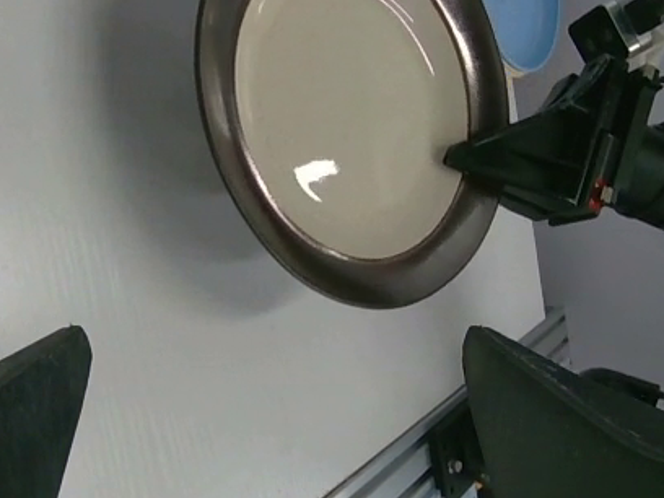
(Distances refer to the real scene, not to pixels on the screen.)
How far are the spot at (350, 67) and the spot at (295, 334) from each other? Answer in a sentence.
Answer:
They're about 17.1 cm apart.
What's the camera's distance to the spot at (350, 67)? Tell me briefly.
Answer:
34.6 cm, roughly.
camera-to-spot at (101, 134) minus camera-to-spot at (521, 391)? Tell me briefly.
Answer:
19.1 cm.
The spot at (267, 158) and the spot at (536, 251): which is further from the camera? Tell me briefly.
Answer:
The spot at (536, 251), by depth.
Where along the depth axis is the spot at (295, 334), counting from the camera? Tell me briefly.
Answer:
Maybe 41.4 cm.
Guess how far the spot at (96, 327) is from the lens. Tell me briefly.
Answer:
Roughly 29.6 cm.
